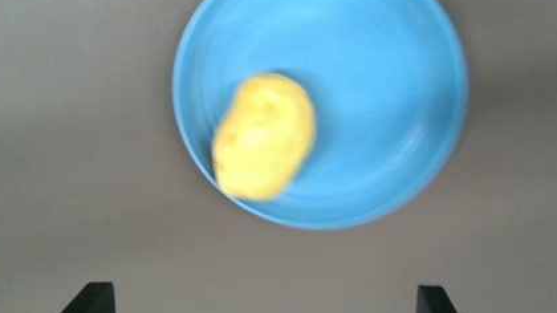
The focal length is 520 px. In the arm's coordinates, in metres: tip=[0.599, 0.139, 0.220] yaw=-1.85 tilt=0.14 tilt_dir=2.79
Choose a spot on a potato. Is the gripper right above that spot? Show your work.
Potato: pixel (264, 135)
Going straight down, the gripper lands at: (287, 134)
Error right in the picture ≈ -0.015 m
Error up in the picture ≈ 0.000 m
Picture right, in the arm's axes = (cos(yaw), sin(yaw)) = (cos(-1.85), sin(-1.85)) = (-0.276, -0.961)
Picture up, in the arm's axes = (-sin(yaw), cos(yaw)) = (0.961, -0.276)
Move = error right × picture right + error up × picture up = -0.015 × (-0.276, -0.961) + 0.000 × (0.961, -0.276) = (0.004, 0.014) m
Goal = tip + move = (0.599, 0.139) + (0.004, 0.014) = (0.603, 0.153) m
Distance to move = √(0.004² + 0.014²) = 0.015 m
Lined up (within 0.02 m)? 0.015 < 0.02, so yes
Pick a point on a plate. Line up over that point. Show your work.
Plate: pixel (334, 19)
Going straight down, the gripper lands at: (287, 134)
Error right in the picture ≈ 0.033 m
Error up in the picture ≈ 0.071 m
Picture right, in the arm's axes = (cos(yaw), sin(yaw)) = (cos(-1.85), sin(-1.85)) = (-0.276, -0.961)
Picture up, in the arm's axes = (-sin(yaw), cos(yaw)) = (0.961, -0.276)
Move = error right × picture right + error up × picture up = 0.033 × (-0.276, -0.961) + 0.071 × (0.961, -0.276) = (0.059, -0.051) m
Goal = tip + move = (0.599, 0.139) + (0.059, -0.051) = (0.658, 0.088) m
Distance to move = √(0.059² + (-0.051)²) = 0.078 m
Lined up before the move (within 0.02 m)? 0.078 ≥ 0.02, so no
